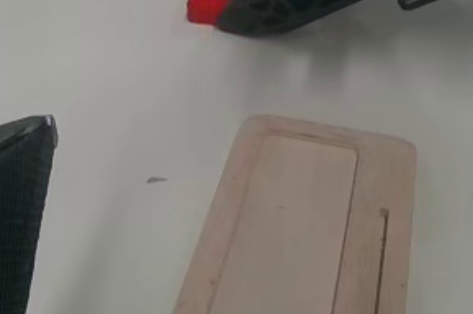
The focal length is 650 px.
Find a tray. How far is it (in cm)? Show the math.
Position in the image: (297, 270)
Opposite edges: (181, 290), (403, 306)
Apparent span = sqrt((403 - 181)^2 + (306 - 290)^2) = 223 px
True span: about 6.0 cm
Depth = focal length * true span / apparent span = 650 * 6.0 / 223 = 17.5 cm
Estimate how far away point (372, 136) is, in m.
0.223
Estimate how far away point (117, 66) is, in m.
0.259
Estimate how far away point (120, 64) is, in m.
0.260
